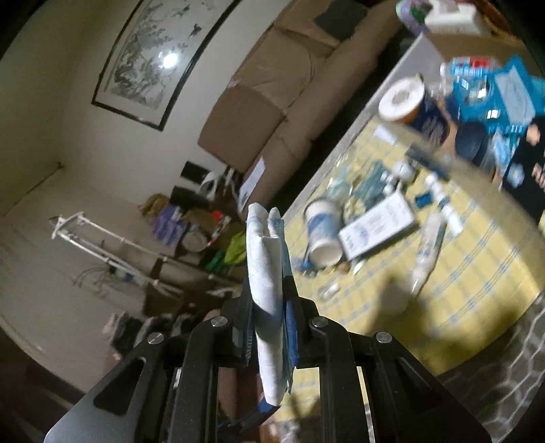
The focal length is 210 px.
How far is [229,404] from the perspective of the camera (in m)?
0.596

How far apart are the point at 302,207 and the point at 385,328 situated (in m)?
0.425

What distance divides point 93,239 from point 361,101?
6.816ft

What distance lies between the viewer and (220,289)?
4.495ft

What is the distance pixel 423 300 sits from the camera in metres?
0.207

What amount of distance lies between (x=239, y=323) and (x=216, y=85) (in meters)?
1.868

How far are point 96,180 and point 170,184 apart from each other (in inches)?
39.35

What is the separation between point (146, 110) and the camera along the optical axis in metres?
1.474

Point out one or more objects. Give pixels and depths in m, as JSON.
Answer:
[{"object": "white tissue pack", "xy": [266, 273], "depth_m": 0.092}]

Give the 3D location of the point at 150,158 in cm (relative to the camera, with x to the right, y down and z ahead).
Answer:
(-114.5, -66.0, 173.7)

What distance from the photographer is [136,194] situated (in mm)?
1928

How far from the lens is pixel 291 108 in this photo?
4.069 ft

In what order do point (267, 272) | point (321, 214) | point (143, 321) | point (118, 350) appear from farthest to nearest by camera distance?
point (143, 321) → point (118, 350) → point (321, 214) → point (267, 272)

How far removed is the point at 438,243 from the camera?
205 mm

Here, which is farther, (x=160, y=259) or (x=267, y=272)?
(x=160, y=259)

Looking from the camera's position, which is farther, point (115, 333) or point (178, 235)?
point (178, 235)

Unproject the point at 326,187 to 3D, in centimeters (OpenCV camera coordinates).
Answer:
(15.5, -10.4, 53.9)

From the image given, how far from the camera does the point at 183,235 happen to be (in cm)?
176.4
